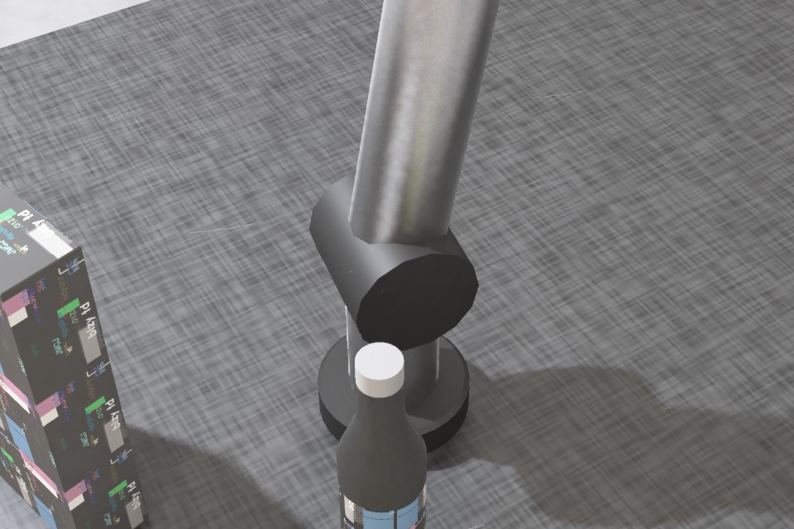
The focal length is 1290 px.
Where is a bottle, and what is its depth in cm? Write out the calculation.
Position in the image: (381, 450)
Edge pixels: (342, 435), (420, 435)
Apparent size = 420 - 342 = 78 px
Actual size ≈ 5.0 cm
Distance from the camera = focal length · actual size / apparent size = 1290 · 5.0 / 78 = 82.7 cm
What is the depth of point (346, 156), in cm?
127.7
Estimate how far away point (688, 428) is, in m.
1.035
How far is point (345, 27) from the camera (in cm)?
143.5
